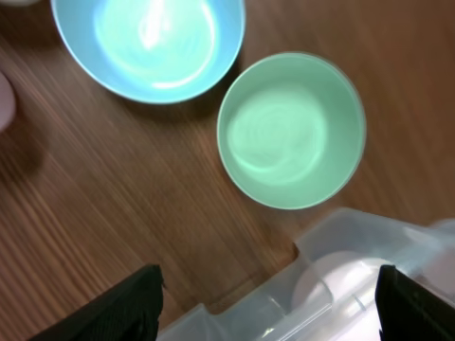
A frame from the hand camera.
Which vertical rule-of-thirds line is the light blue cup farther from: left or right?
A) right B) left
A
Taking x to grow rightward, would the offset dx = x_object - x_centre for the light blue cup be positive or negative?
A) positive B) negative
B
